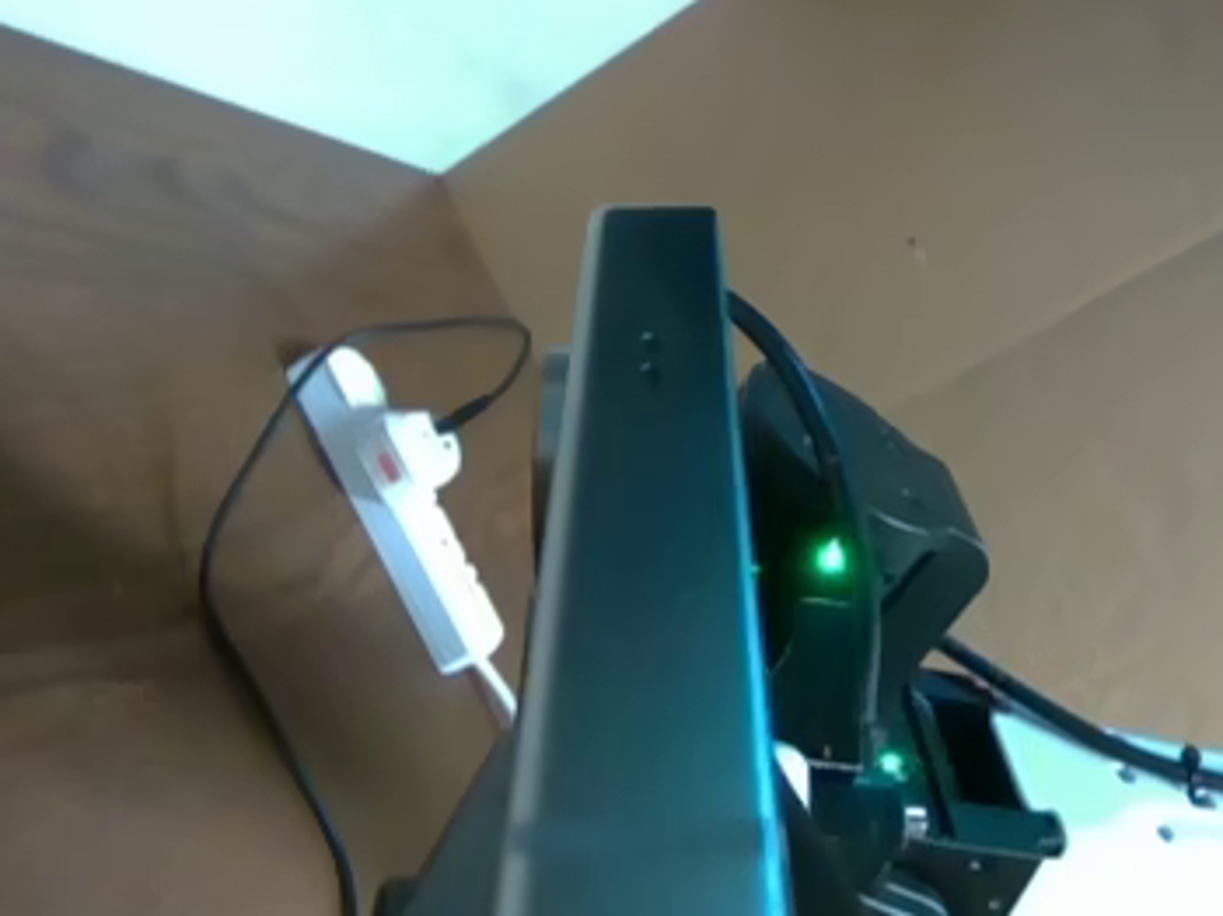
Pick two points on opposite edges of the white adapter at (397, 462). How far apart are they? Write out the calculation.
Actual size ≈ 20.2 cm
Opposite edges: (338, 351), (495, 644)
Apparent size = √((495 − 338)² + (644 − 351)²) = 332 px
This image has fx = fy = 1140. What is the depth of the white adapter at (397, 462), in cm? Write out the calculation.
Distance from the camera = focal length × actual size ÷ apparent size = 1140 × 20.2 ÷ 332 = 69.4 cm
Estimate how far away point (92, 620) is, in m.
0.452
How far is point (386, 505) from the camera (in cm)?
66.9
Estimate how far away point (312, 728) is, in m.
0.543
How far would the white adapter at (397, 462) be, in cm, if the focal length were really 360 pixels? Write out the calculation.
Distance from the camera = focal length × actual size ÷ apparent size = 360 × 20.2 ÷ 332 = 21.9 cm
